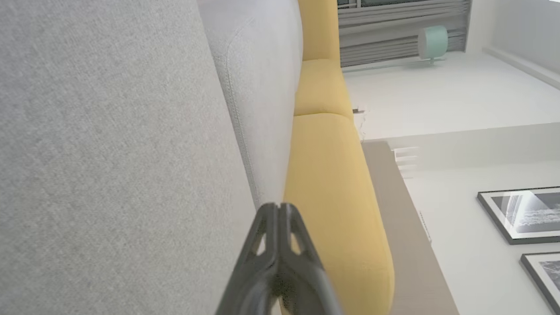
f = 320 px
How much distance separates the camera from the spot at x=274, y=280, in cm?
7.3 centimeters.

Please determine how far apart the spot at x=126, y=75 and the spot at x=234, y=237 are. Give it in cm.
23.0 centimeters.

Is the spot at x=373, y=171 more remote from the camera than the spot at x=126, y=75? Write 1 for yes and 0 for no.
1

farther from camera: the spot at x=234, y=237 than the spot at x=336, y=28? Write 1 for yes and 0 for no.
0

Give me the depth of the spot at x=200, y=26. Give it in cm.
38.5 centimeters.

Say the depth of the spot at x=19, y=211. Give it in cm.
13.4 centimeters.

